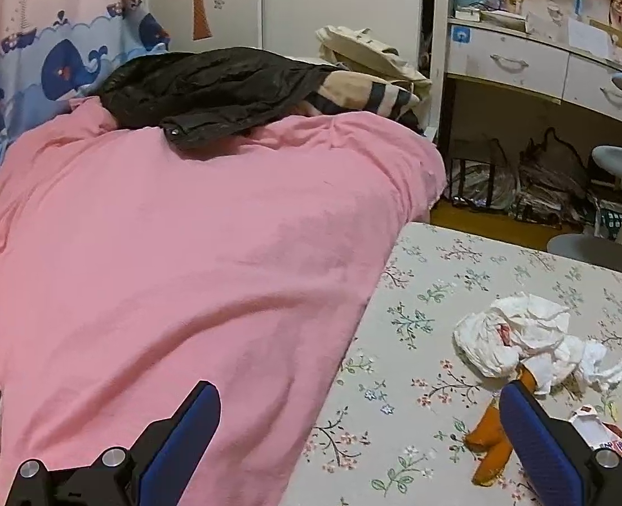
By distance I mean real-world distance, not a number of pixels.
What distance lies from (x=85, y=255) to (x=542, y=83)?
49.26 inches

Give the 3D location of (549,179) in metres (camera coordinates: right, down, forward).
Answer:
(1.026, -0.353, 1.245)

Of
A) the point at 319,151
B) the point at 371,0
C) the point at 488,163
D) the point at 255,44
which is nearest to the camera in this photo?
the point at 319,151

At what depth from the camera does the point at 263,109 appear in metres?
0.614

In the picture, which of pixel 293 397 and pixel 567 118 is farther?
pixel 567 118

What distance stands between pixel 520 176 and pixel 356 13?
3.140ft

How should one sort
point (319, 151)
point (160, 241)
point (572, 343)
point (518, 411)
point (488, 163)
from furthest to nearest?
1. point (488, 163)
2. point (319, 151)
3. point (160, 241)
4. point (572, 343)
5. point (518, 411)

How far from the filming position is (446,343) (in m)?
0.287

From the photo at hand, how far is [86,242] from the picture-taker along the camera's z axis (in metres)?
0.326

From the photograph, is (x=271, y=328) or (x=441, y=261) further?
(x=441, y=261)

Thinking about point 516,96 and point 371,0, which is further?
point 516,96

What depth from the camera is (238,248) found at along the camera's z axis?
12.47 inches

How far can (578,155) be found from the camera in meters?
1.252

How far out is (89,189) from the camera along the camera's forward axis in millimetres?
438

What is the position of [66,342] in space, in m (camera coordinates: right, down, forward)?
(-0.194, 0.062, 0.216)

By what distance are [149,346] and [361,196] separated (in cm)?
32.6

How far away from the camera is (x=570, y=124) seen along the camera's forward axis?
3.988 ft

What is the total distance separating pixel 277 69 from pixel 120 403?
2.404ft

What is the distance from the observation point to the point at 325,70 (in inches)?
27.79

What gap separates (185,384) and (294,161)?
0.398 meters

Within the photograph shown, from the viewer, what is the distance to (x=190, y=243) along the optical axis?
317 mm

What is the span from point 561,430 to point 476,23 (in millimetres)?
1224

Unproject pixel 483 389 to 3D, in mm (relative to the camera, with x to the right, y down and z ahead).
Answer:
(139, 110, 242)
